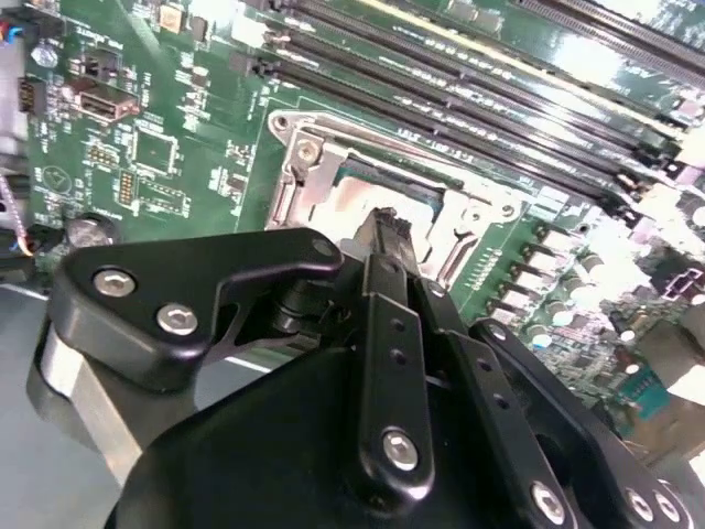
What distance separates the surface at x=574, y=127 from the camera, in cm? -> Looks like 15.2 cm.
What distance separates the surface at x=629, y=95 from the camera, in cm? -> Looks like 14.7 cm.
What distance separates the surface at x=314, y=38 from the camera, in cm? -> Looks like 14.3 cm.
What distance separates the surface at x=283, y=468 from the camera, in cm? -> Looks like 6.1 cm.
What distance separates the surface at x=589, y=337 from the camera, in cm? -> Looks like 20.3 cm.
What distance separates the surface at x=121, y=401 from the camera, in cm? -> Looks like 6.8 cm.
